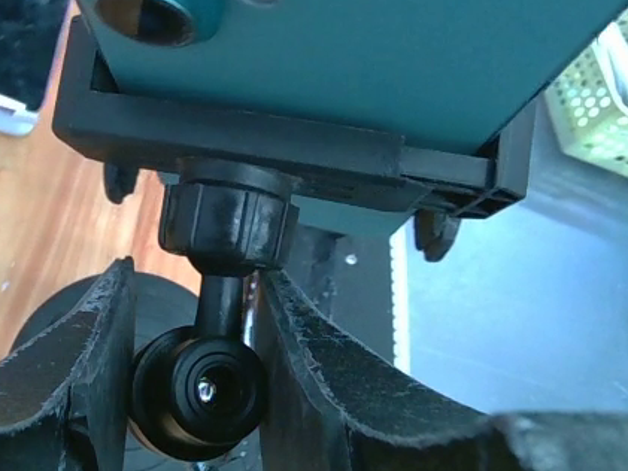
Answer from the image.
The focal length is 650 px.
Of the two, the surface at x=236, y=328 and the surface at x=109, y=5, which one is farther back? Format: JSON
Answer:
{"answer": "surface at x=236, y=328"}
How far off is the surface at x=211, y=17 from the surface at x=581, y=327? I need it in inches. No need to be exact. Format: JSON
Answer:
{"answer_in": 23}
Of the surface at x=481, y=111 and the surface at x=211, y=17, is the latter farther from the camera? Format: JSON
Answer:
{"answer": false}
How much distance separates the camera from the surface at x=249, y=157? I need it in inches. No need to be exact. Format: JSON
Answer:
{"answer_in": 5}
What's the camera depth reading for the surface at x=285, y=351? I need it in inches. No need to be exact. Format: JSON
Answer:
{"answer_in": 4}
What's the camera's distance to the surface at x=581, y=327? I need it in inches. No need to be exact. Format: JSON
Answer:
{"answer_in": 25}
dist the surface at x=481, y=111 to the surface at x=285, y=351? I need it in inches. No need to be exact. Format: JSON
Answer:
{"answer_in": 2}
